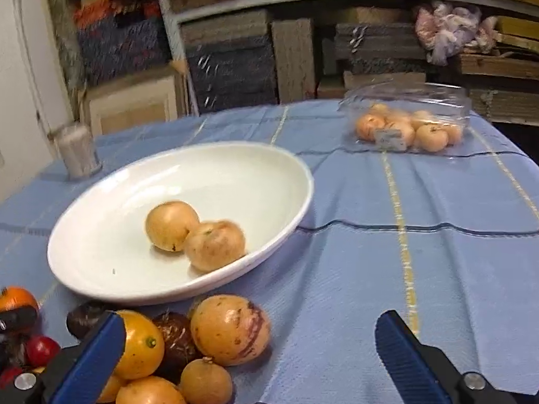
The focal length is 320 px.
If tape were laid horizontally from the left edge of the picture, which would it reach using less tape, the orange at (143, 355) or the yellow-orange round fruit at (229, 329)?
The orange
Seen by the camera, which item is not farther right, the orange at (143, 355) or the yellow-orange round fruit at (229, 329)?
The orange
